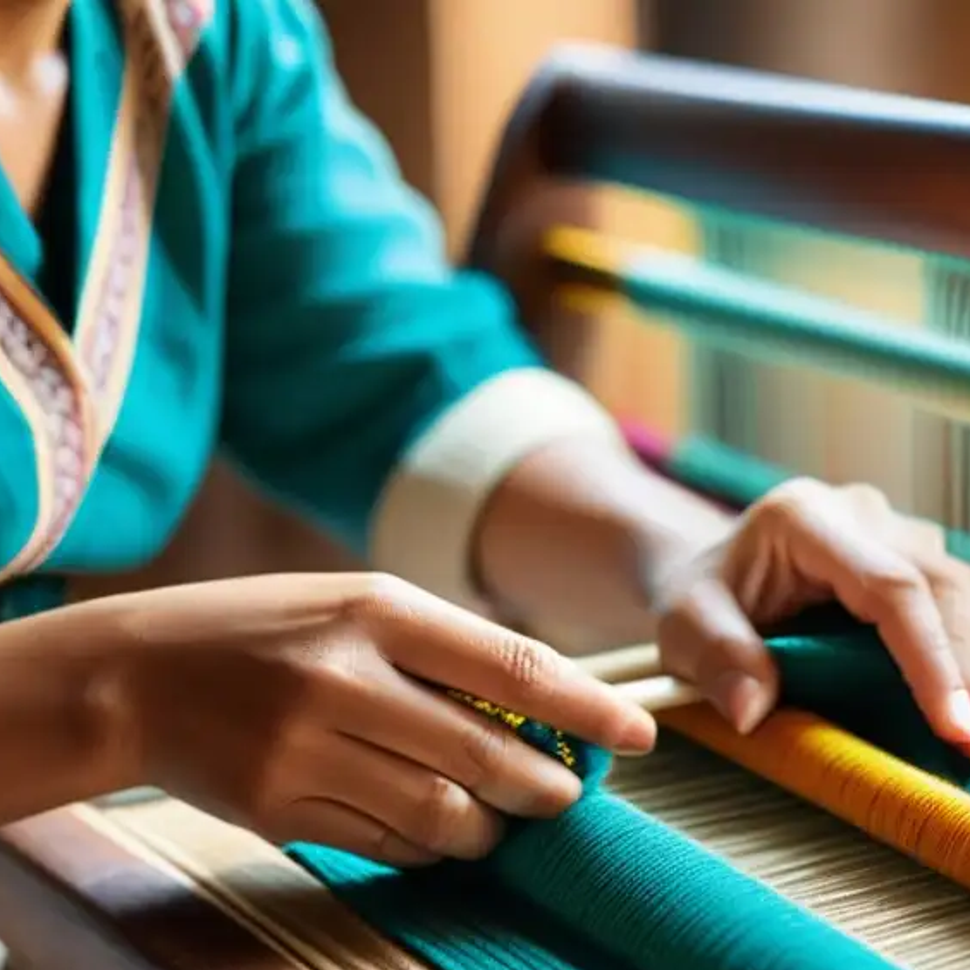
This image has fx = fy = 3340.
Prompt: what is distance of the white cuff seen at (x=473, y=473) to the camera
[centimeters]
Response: 121.9 cm

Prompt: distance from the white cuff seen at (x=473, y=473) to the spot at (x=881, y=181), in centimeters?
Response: 18.8 cm

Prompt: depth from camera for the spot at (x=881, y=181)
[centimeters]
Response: 115.6 cm

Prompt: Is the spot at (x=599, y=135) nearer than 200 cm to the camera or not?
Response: yes

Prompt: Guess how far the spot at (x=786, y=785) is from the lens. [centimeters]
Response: 95.4 cm

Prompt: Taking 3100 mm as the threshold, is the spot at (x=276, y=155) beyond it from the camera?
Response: no

